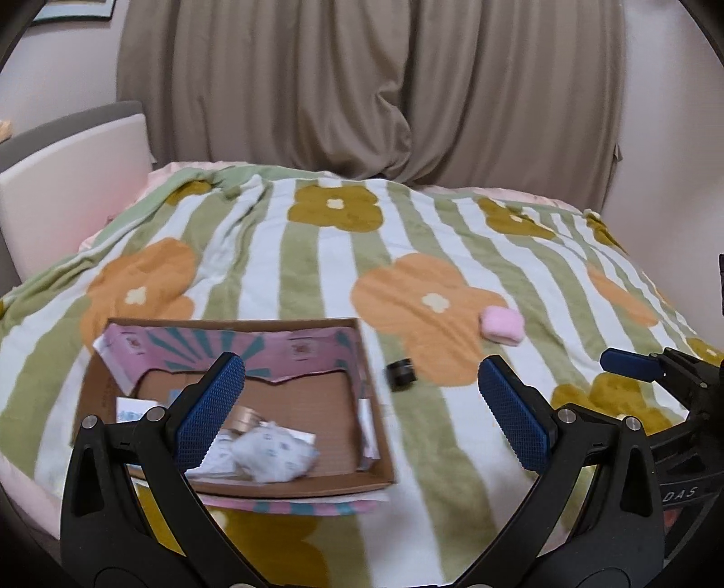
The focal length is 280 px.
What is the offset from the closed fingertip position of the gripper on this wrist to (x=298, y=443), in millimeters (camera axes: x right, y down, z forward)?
(-55, 112, 78)

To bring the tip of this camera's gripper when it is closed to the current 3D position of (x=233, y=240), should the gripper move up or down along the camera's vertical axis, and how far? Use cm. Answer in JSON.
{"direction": "up", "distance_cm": 11.1}

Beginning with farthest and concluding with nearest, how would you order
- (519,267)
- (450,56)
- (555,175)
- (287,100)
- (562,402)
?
1. (555,175)
2. (287,100)
3. (450,56)
4. (519,267)
5. (562,402)

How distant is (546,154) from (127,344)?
1458 mm

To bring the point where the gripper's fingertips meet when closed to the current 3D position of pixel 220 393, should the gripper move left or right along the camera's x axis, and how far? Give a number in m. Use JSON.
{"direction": "left", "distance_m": 0.051}

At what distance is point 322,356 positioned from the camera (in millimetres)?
305

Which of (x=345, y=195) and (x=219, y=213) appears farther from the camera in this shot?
(x=345, y=195)

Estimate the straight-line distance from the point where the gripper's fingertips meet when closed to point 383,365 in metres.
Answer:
0.245

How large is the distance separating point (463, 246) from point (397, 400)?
1.421 feet

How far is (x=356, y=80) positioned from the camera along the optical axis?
29.13 inches

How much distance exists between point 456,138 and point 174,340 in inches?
42.54

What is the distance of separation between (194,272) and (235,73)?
766 millimetres

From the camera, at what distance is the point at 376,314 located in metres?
0.428

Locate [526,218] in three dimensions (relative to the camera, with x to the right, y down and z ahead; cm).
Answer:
(56.5, -20.1, 82.9)

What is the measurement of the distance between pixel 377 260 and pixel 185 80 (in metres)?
1.012

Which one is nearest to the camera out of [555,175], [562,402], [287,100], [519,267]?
[562,402]

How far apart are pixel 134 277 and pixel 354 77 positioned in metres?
0.830

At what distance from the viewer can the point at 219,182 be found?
70.9 cm

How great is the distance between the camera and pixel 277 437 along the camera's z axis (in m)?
0.210

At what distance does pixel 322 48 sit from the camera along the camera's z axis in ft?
2.248

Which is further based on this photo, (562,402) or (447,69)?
(447,69)

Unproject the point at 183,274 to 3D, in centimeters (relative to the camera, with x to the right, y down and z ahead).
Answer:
(-32.9, -0.3, 43.7)

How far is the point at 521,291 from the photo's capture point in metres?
0.479

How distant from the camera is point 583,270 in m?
0.503

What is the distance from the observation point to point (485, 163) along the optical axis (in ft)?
3.378

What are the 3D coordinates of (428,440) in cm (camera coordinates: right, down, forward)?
(7.8, 19.6, 28.4)

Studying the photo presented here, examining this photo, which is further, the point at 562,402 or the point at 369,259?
the point at 369,259
